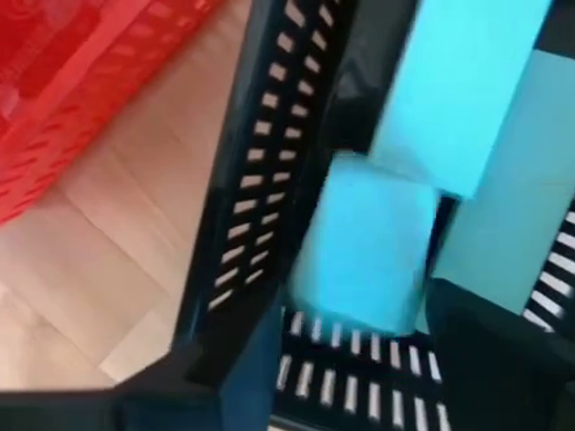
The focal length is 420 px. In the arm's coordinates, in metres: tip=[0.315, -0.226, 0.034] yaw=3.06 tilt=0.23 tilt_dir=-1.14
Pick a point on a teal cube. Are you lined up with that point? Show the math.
Teal cube: pixel (365, 253)
Where the gripper would land: (350, 301)
Gap right in the image ≈ 0.004 m
Gap up in the image ≈ 0.013 m
Image right, in the arm's axes = (cos(yaw), sin(yaw)) = (cos(3.06), sin(3.06)) = (-0.997, 0.082)
Image up, in the arm's axes = (-sin(yaw), cos(yaw)) = (-0.082, -0.997)
Move = gap right × image right + gap up × image up = 0.004 × (-0.997, 0.082) + 0.013 × (-0.082, -0.997) = (-0.005, -0.013) m
Target = tip + move = (0.315, -0.226) + (-0.005, -0.013) = (0.310, -0.239) m
Distance to move = √((-0.005)² + (-0.013)²) = 0.014 m
Lined up (within 0.02 m)? 0.014 < 0.02, so yes
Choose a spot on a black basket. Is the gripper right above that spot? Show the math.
Black basket: pixel (273, 169)
Where the gripper would land: (350, 301)
Gap right in the image ≈ -0.024 m
Gap up in the image ≈ 0.033 m
Image right, in the arm's axes = (cos(yaw), sin(yaw)) = (cos(3.06), sin(3.06)) = (-0.997, 0.082)
Image up, in the arm's axes = (-sin(yaw), cos(yaw)) = (-0.082, -0.997)
Move = gap right × image right + gap up × image up = -0.024 × (-0.997, 0.082) + 0.033 × (-0.082, -0.997) = (0.021, -0.035) m
Target = tip + move = (0.315, -0.226) + (0.021, -0.035) = (0.336, -0.261) m
Distance to move = √(0.021² + (-0.035)²) = 0.041 m
Lined up (within 0.02 m)? 0.041 ≥ 0.02, so no
